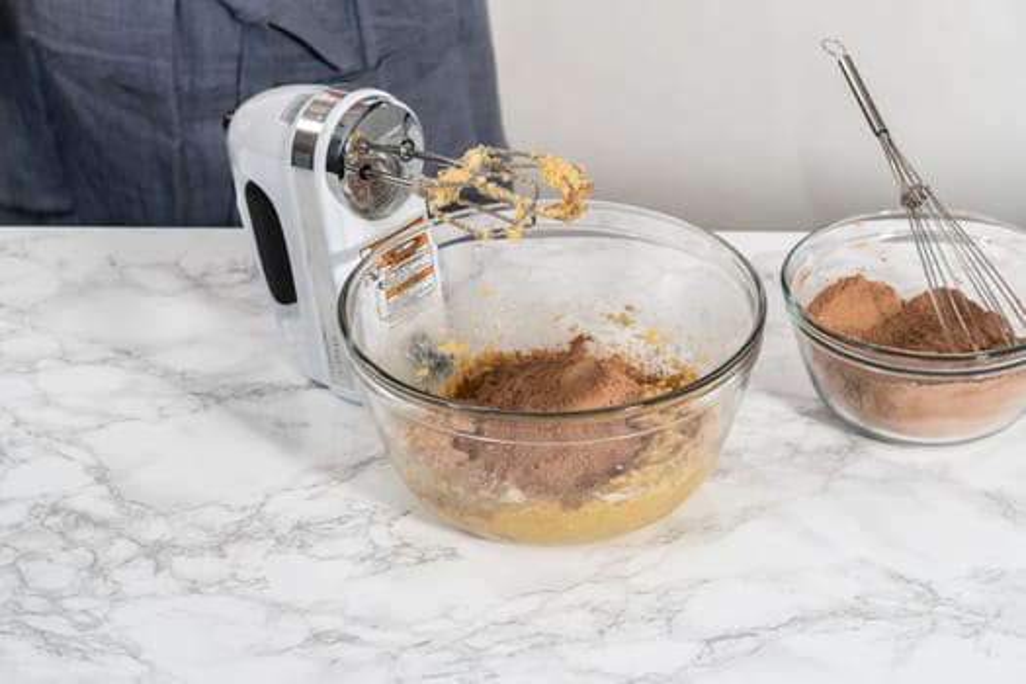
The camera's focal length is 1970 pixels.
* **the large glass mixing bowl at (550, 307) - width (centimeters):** 25.5
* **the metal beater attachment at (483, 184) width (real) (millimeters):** 55
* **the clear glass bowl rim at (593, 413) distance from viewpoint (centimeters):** 112.7
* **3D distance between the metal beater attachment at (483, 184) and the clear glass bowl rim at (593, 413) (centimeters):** 16.9
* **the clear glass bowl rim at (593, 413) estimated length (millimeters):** 249
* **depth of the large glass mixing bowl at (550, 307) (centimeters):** 134.2
